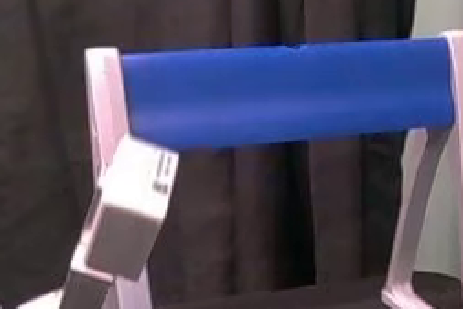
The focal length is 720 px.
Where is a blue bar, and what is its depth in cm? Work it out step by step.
Pixel: (231, 97)
Edge pixels: (285, 46), (291, 139)
Apparent size = √((291 − 285)² + (139 − 46)²) = 93 px
Actual size ≈ 7.0 cm
Depth = focal length × actual size / apparent size = 720 × 7.0 / 93 = 54.2 cm
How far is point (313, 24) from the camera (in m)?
0.887
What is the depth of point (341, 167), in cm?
93.5
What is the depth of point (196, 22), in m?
1.118
